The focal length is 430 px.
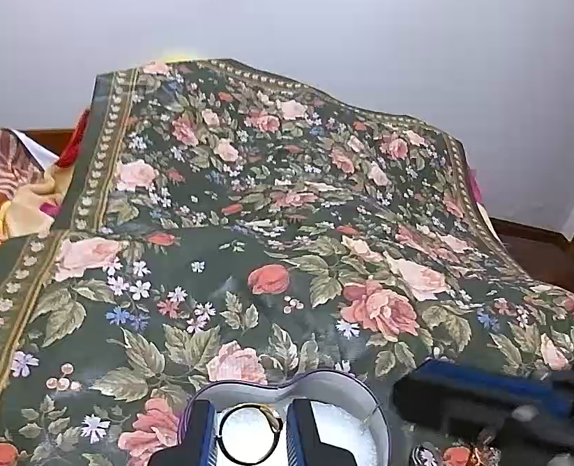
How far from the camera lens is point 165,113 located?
59.5cm

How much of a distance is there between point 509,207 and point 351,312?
78.68 inches

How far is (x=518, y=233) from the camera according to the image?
2039 mm

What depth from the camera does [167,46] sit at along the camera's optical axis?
4.298 feet

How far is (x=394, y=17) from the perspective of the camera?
1378mm

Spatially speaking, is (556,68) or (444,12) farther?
(556,68)

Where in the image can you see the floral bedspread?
[267,219]

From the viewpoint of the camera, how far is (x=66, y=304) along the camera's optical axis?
0.765 feet

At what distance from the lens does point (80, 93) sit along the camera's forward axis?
1.32 meters

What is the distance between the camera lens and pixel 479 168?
179.2 centimetres

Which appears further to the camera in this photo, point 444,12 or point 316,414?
point 444,12

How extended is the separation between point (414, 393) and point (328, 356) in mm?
116

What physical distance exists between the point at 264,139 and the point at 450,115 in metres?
1.22

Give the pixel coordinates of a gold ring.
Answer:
(250, 435)

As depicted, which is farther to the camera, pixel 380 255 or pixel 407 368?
pixel 380 255

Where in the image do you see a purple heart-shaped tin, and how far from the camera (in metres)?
(351, 408), 0.203 metres

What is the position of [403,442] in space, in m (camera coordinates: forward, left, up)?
(0.218, -0.069, -0.117)

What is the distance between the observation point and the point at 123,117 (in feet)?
1.86

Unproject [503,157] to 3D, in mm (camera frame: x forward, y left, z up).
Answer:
(1776, -985, 380)

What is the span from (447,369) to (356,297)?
0.450 ft
